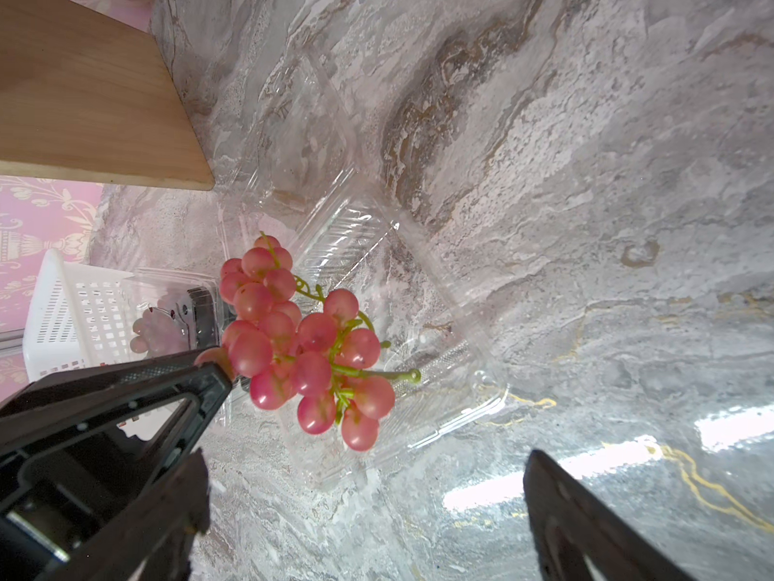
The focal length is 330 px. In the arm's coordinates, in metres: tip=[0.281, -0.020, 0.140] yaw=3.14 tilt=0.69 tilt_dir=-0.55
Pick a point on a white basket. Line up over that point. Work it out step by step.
White basket: pixel (77, 328)
Where the gripper would land: (486, 350)
Offset right in the picture ≈ -0.393 m
Offset up in the picture ≈ -0.024 m (measured in the arm's xy plane; from this camera angle, the point appears above the landing spot)
Picture right, in the arm's axes = (cos(yaw), sin(yaw)) = (cos(3.14), sin(3.14)) = (-1.000, 0.002)
Picture up, in the arm's axes = (-sin(yaw), cos(yaw)) = (-0.002, -1.000)
Move = offset right × picture right + offset up × picture up = -0.393 × (-1.000, 0.002) + (-0.024) × (-0.002, -1.000) = (0.393, 0.023) m
Target = tip + move = (0.281, -0.020) + (0.393, 0.023) = (0.674, 0.003) m
Distance to move = √(0.393² + 0.023²) = 0.394 m
Lined up before moving (within 0.02 m)? 0.394 ≥ 0.02, so no
